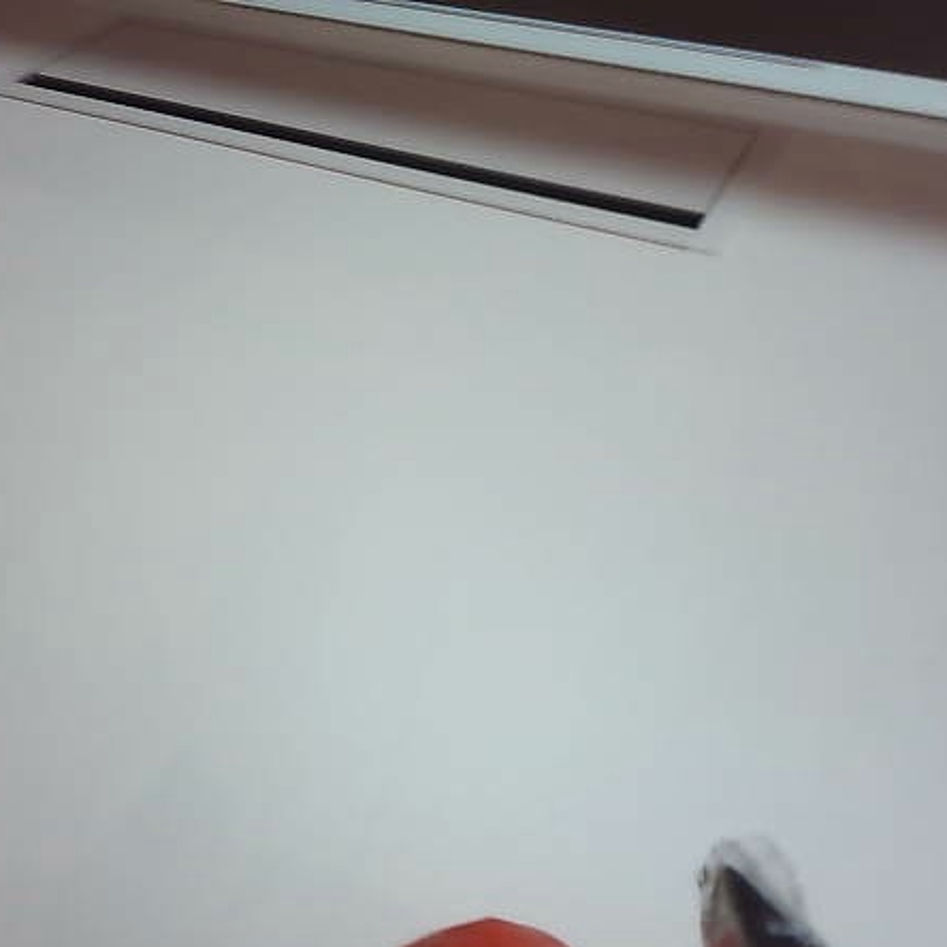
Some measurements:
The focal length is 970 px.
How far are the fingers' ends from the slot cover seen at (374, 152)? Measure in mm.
439
